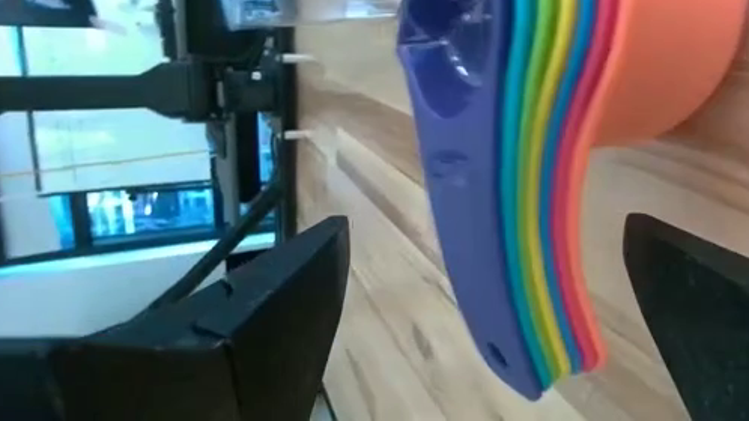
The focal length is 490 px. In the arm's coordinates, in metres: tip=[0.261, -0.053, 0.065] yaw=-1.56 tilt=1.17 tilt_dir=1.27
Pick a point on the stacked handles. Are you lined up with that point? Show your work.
Stacked handles: pixel (519, 272)
Spot straight below the gripper: (526, 230)
Offset right in the picture ≈ -0.002 m
Offset up in the picture ≈ -0.011 m
Picture right, in the arm's axes = (cos(yaw), sin(yaw)) = (cos(-1.56), sin(-1.56)) = (0.011, -1.000)
Picture up, in the arm's axes = (-sin(yaw), cos(yaw)) = (1.000, 0.011)
Move = offset right × picture right + offset up × picture up = -0.002 × (0.011, -1.000) + (-0.011) × (1.000, 0.011) = (-0.011, 0.002) m
New position = tip + move = (0.261, -0.053) + (-0.011, 0.002) = (0.250, -0.051) m
Distance to move = √((-0.011)² + 0.002²) = 0.011 m
Lined up (within 0.02 m)? 0.011 < 0.02, so yes
